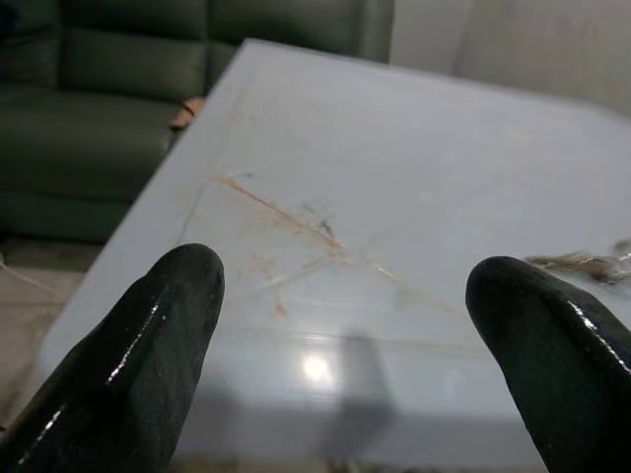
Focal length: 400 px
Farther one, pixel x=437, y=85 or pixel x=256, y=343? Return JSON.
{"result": "pixel x=437, y=85"}

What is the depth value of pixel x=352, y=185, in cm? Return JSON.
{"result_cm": 32.6}

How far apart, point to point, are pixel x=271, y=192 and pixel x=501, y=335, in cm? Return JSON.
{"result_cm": 22.2}

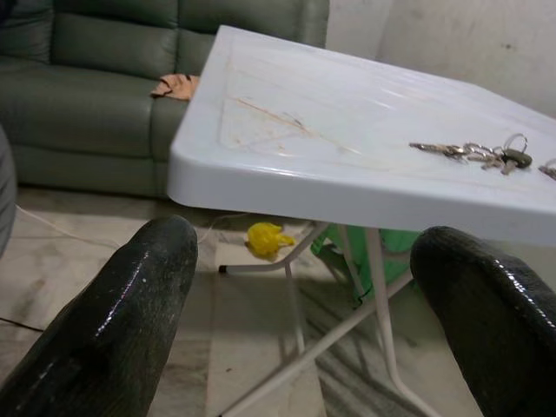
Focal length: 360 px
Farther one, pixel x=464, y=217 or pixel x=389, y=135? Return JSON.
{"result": "pixel x=389, y=135"}

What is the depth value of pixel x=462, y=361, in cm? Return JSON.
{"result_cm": 7.9}

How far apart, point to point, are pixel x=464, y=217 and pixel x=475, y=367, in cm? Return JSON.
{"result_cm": 28.3}

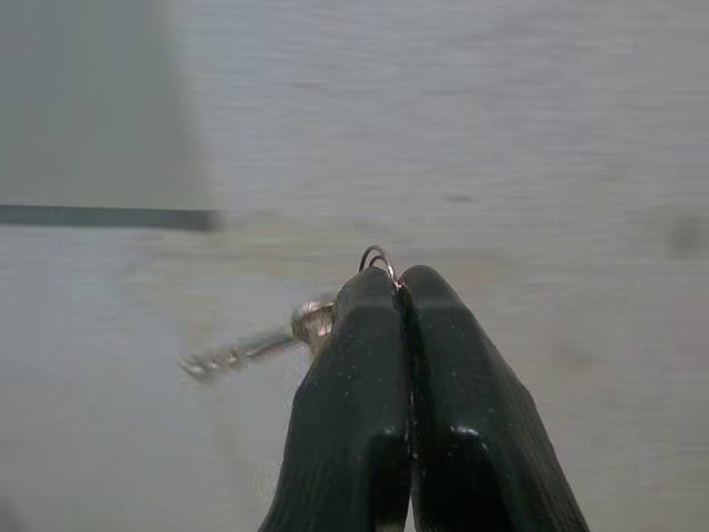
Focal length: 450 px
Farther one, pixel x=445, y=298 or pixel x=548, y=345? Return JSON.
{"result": "pixel x=548, y=345"}

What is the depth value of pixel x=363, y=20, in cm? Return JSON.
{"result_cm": 15.5}

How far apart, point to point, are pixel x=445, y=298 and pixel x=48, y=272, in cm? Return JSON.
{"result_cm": 25.5}

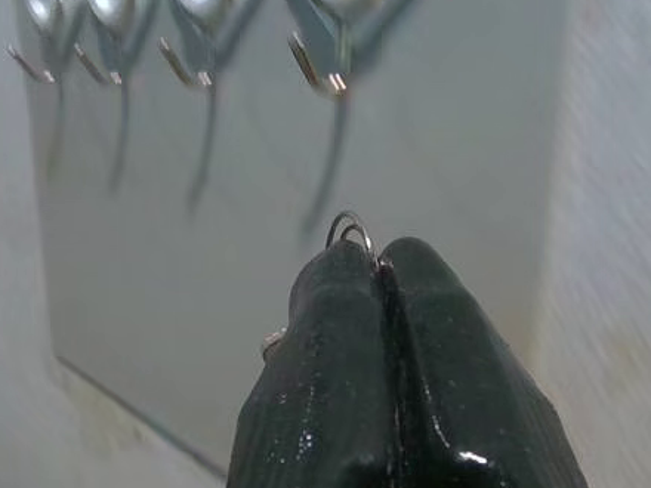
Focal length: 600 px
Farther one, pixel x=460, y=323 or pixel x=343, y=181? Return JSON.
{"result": "pixel x=343, y=181"}

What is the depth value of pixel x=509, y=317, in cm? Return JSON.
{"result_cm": 14.9}

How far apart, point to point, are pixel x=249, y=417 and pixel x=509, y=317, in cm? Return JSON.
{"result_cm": 10.2}

